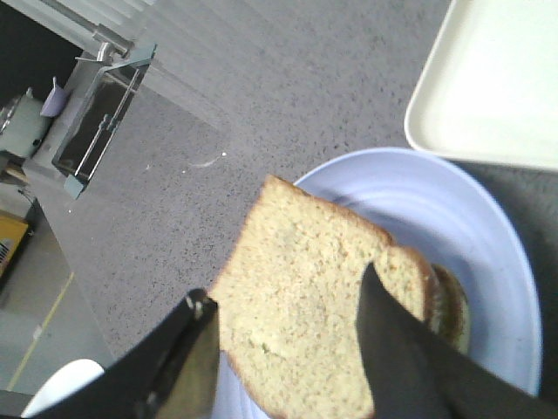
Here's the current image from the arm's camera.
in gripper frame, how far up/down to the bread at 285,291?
down: 2.3 inches

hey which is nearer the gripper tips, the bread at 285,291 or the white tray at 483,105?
bread

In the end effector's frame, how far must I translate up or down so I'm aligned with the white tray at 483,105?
up: 1.3 inches

